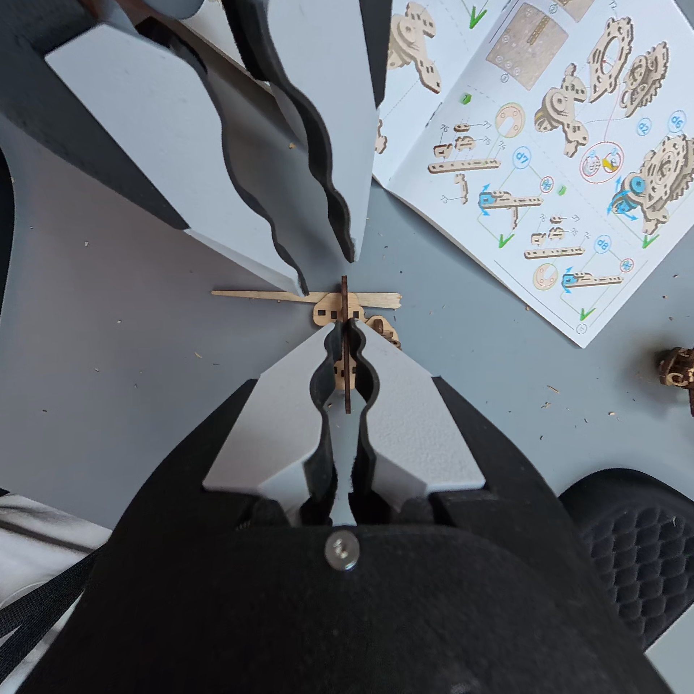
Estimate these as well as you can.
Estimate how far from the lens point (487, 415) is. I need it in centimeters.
about 18.8 cm
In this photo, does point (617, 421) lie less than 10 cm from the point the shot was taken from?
no
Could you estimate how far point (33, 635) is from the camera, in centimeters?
about 17.8 cm
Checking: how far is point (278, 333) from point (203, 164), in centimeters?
about 9.8 cm
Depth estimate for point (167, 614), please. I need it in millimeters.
about 43 mm
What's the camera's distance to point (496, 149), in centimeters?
about 14.7 cm
